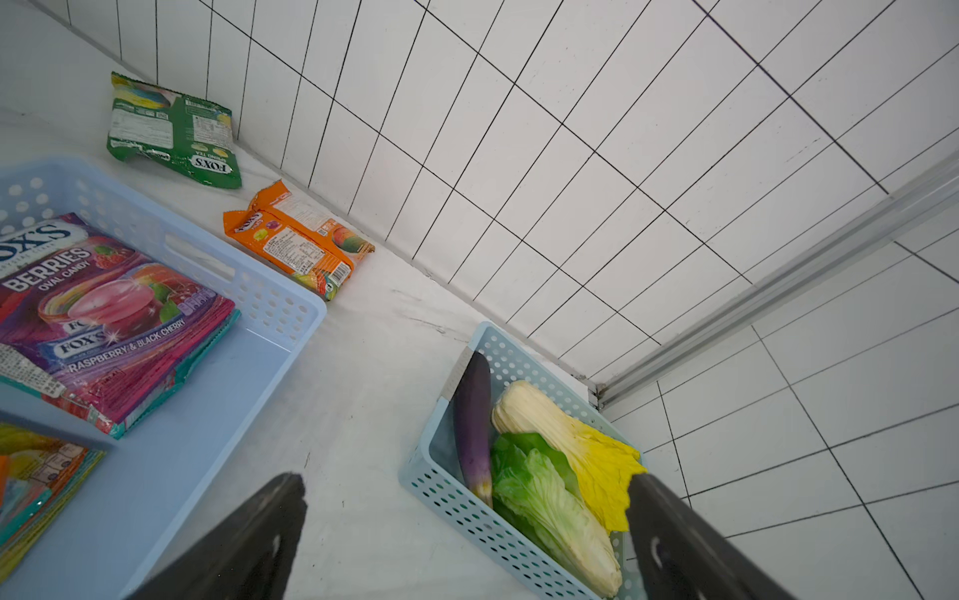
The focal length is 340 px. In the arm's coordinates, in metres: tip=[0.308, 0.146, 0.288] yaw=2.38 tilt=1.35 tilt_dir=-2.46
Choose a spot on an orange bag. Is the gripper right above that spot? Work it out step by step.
Orange bag: at (284, 228)
Spot straight below the gripper: below the picture
Offset right in the picture ≈ -0.147 m
Offset up in the picture ≈ 0.354 m
Picture right, in the arm's axes = (cos(yaw), sin(yaw)) = (cos(2.38), sin(2.38)) = (-0.724, 0.690)
Picture up, in the arm's axes = (-sin(yaw), cos(yaw)) = (-0.690, -0.724)
Move = offset right · picture right + offset up · picture up = -0.147 · (-0.724, 0.690) + 0.354 · (-0.690, -0.724) = (-0.138, -0.358) m
New position = tip + move = (0.308, 0.146) + (-0.138, -0.358) = (0.170, -0.212) m
Length of the move = √((-0.138)² + (-0.358)²) = 0.384 m
Lined up (within 0.02 m)? 0.384 ≥ 0.02, so no
